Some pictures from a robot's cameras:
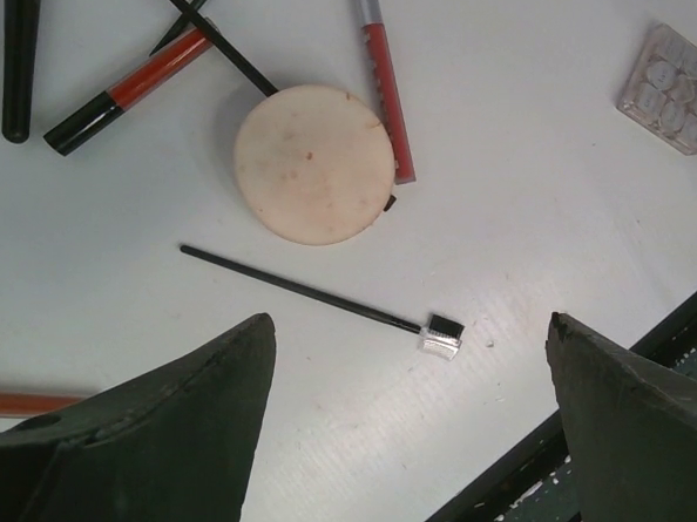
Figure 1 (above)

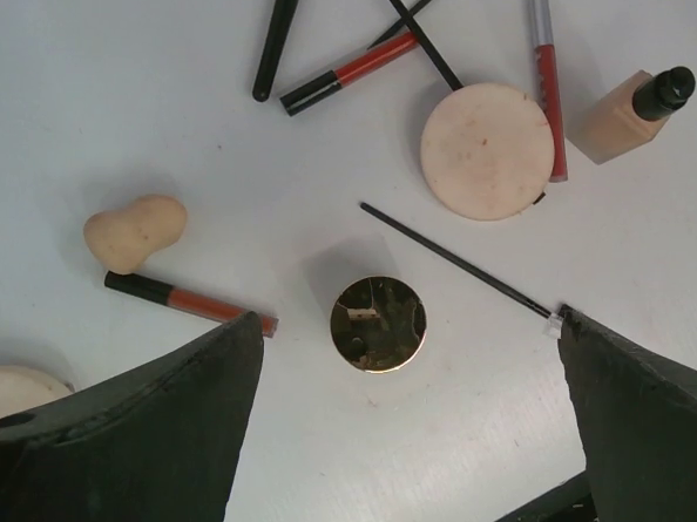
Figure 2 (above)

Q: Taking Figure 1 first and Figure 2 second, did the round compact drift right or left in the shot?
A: right
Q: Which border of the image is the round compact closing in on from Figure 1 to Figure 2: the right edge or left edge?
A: right edge
